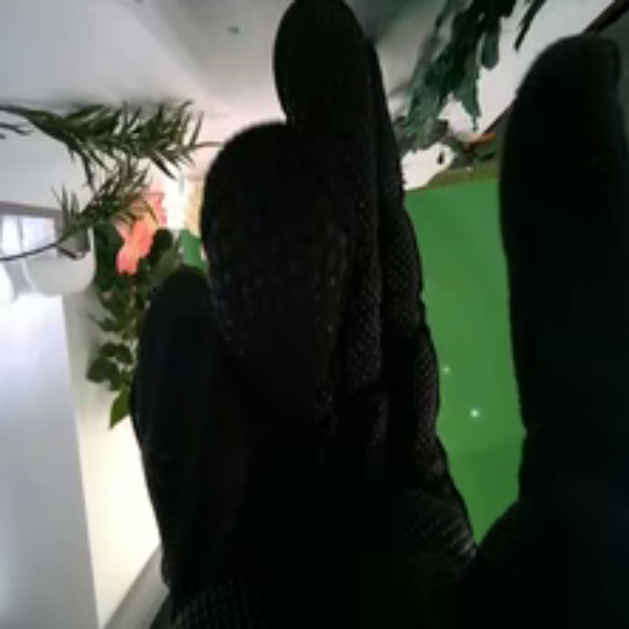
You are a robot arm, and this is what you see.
**Question:** Report the depth value at point (52, 364). Answer in cm.
**Answer:** 242 centimeters

**Question:** Of point (205, 86) and point (83, 338), which sits deeper in the scene?
**Answer:** point (83, 338)

**Question:** Find the distance between point (514, 426) and the camera. Answer in cm.
**Answer:** 133 centimeters

